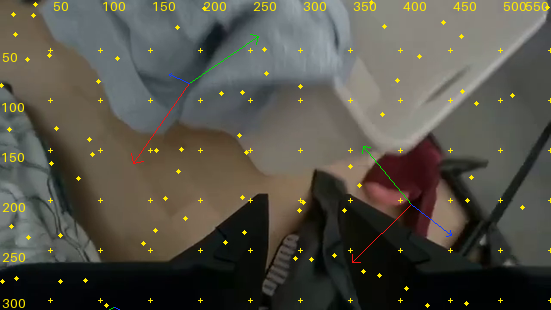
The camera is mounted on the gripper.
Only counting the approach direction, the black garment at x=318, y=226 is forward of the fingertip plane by 0.214 metres.
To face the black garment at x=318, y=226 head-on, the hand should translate 0.041 metres to the right and 0.158 metres down.
